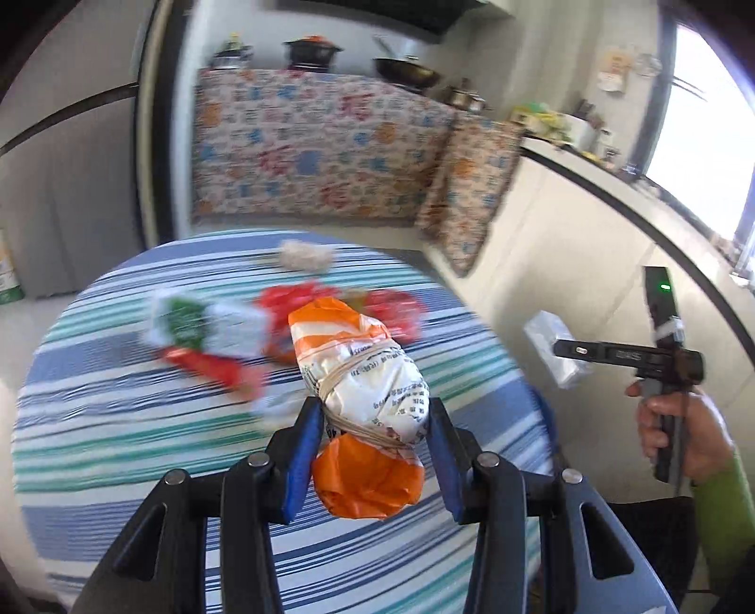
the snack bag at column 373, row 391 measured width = 4 centimeters
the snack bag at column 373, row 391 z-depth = 11 centimeters
